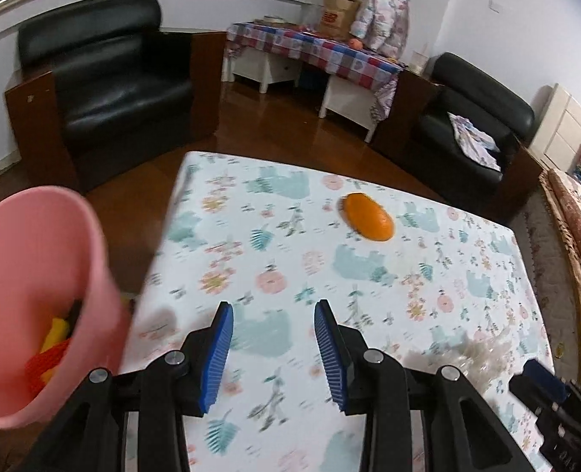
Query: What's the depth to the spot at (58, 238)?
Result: 20.4 centimetres
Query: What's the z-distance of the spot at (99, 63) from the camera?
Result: 77.6 centimetres
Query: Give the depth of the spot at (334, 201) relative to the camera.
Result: 28.4 centimetres
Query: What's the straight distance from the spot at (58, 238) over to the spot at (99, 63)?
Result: 117.3 centimetres
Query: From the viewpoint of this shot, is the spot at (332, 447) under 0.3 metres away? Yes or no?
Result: yes
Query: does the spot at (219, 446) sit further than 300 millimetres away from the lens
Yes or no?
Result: no
